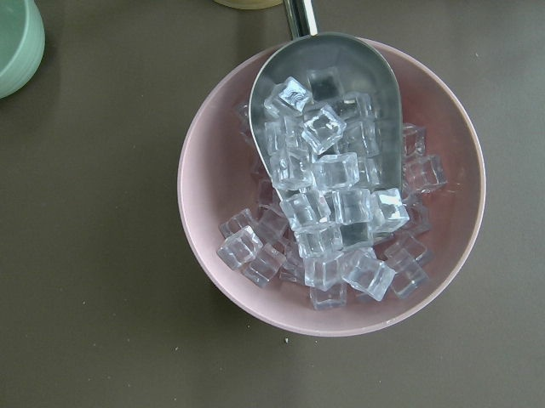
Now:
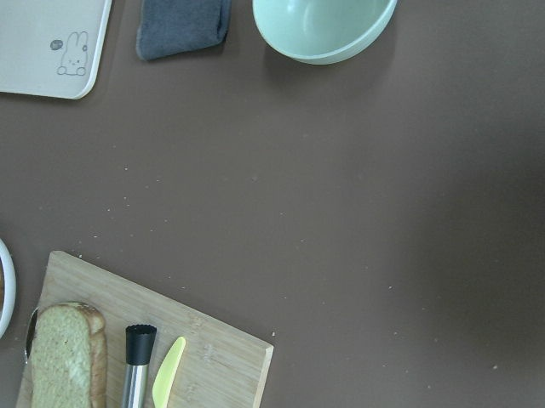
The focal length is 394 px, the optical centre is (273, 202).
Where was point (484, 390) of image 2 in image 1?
[172, 371]
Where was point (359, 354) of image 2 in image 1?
[66, 375]
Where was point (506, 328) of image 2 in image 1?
[180, 311]
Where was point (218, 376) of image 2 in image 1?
out of view
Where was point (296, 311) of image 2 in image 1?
[1, 352]
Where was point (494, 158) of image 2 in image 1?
[150, 169]
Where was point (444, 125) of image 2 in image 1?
[108, 146]
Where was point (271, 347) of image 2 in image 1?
out of view
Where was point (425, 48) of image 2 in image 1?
[83, 81]
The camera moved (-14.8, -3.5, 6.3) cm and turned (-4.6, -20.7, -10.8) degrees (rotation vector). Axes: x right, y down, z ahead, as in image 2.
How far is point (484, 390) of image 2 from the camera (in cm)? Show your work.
Same point in image 1: (172, 371)
Lens distortion: small
With the camera's turn undone = (172, 371) rotated by (4.6, 20.7, 10.8) degrees = (292, 322)
Disparity in x = 292 - 484 = -192 px
Pixels from centre = 292 - 273 = 19 px
Depth = (focal length × move right - pixels from centre × move ahead) / disparity = (394 × (-14.8) - 19 × 6.3) / (-192) = (-5831.2 - 119.7) / (-192) = -5950.9 / (-192) = 31.0 cm
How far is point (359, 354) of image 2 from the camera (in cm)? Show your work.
Same point in image 1: (66, 375)
Lens distortion: small
With the camera's turn undone = (66, 375) rotated by (4.6, 20.7, 10.8) degrees = (206, 298)
Disparity in x = 206 - 359 = -153 px
Pixels from centre = 206 - 273 = -67 px
Depth = (focal length × move right - pixels from centre × move ahead) / disparity = (394 × (-14.8) - (-67) × 6.3) / (-153) = (-5831.2 - (-422.1)) / (-153) = -5409.1 / (-153) = 35.4 cm
